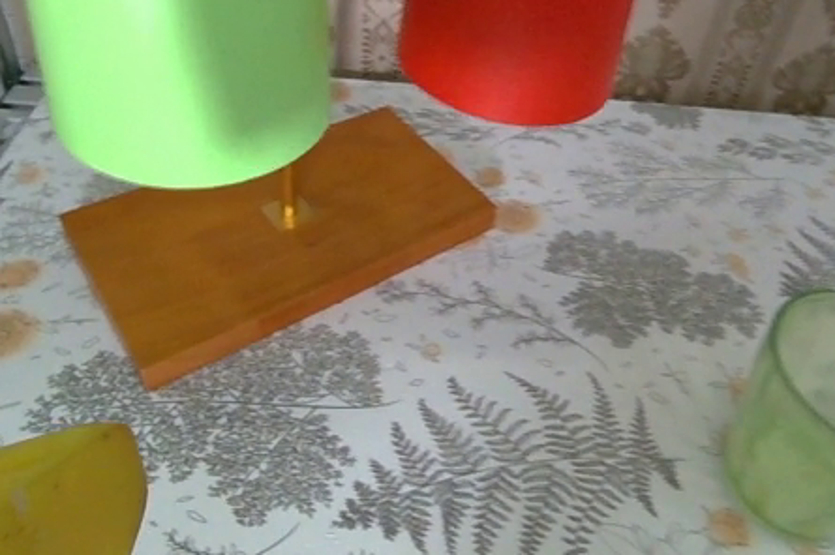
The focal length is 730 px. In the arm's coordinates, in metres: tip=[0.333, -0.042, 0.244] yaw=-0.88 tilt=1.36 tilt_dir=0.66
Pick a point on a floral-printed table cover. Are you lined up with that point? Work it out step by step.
Floral-printed table cover: at (473, 450)
Spot straight below the gripper: below the image
Offset right in the image ≈ 0.020 m
Offset up in the image ≈ 0.138 m
Image right, in the arm's axes = (cos(yaw), sin(yaw)) = (cos(-0.88), sin(-0.88)) = (0.637, -0.771)
Image up, in the arm's axes = (-sin(yaw), cos(yaw)) = (0.771, 0.637)
Move = offset right × image right + offset up × image up = 0.020 × (0.637, -0.771) + 0.138 × (0.771, 0.637) = (0.119, 0.072) m
Goal = tip + move = (0.333, -0.042) + (0.119, 0.072) = (0.452, 0.030) m
Length of the move = √(0.119² + 0.072²) = 0.139 m
Lined up (within 0.02 m)? 0.139 ≥ 0.02, so no
